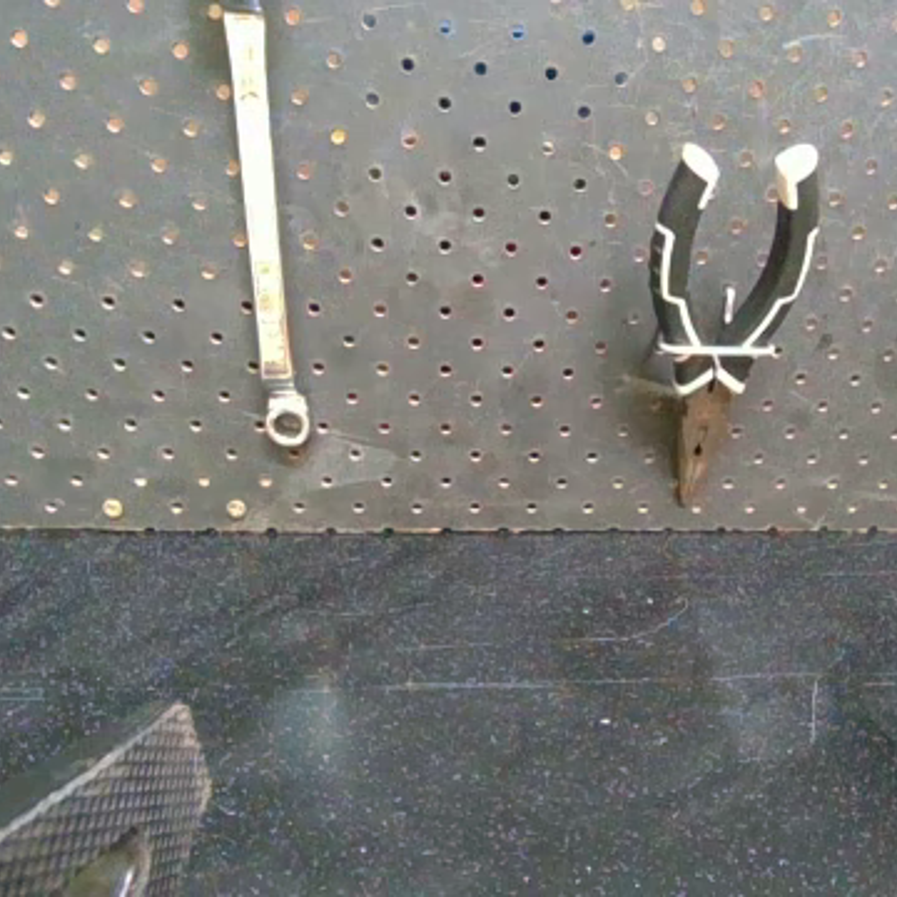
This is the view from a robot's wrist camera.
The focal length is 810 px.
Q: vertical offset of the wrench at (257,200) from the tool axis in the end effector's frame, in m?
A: up 0.023 meters
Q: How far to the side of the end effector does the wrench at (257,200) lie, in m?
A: left 0.133 meters
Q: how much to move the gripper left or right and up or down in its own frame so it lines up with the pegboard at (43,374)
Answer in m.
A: left 0.228 meters and down 0.043 meters
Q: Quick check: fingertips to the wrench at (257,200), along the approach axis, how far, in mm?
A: about 233 millimeters
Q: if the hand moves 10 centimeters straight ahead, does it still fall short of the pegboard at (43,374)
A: yep
